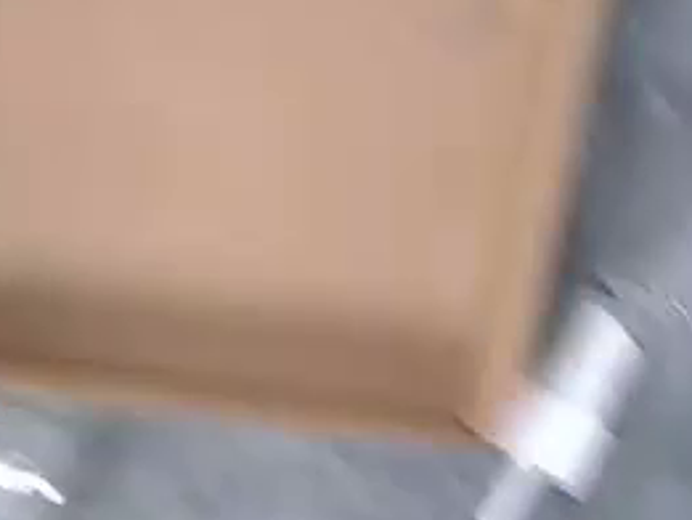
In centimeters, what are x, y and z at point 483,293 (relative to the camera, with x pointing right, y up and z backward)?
(3.2, -0.8, -27.6)

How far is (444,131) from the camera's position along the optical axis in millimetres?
277

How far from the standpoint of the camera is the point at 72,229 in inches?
11.03

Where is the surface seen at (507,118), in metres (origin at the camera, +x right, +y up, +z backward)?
(0.037, 0.032, -0.277)

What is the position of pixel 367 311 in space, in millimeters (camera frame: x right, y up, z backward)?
(5, -12, -277)

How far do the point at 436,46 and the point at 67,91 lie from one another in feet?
0.273

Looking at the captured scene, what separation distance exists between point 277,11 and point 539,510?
129 millimetres

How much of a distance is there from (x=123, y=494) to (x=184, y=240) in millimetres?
61

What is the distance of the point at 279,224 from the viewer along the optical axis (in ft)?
0.915

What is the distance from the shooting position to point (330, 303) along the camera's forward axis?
27.8 centimetres

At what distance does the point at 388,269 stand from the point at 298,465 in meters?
0.051

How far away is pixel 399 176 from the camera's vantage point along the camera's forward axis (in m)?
0.278

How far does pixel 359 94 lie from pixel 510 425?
83mm

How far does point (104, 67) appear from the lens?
0.280 meters

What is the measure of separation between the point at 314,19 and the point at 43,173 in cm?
7.0

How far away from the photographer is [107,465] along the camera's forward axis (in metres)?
0.281

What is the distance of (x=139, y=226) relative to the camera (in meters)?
0.280

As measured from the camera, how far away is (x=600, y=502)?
0.907 feet
